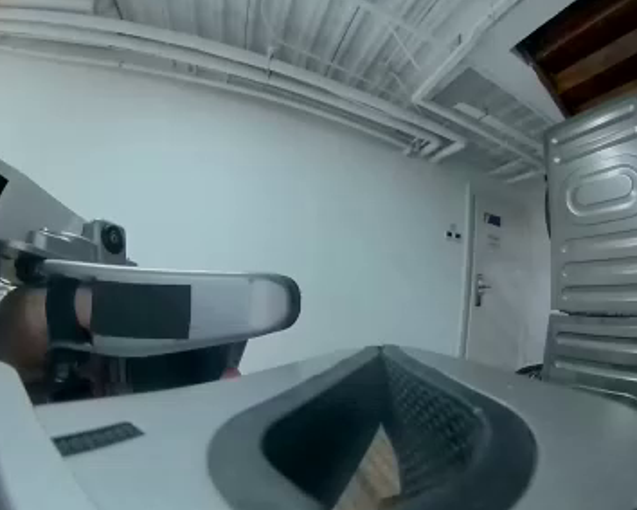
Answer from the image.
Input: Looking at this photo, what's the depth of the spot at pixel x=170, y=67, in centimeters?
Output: ~183.0 centimeters
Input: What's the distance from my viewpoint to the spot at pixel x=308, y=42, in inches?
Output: ~65.7 inches
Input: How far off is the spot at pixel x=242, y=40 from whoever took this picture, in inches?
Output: ~68.6 inches
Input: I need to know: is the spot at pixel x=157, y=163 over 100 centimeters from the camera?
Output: Yes
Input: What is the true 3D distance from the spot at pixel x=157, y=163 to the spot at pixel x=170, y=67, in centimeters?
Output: ~79.3 centimeters
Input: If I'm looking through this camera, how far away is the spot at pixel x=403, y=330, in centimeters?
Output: ~219.0 centimeters
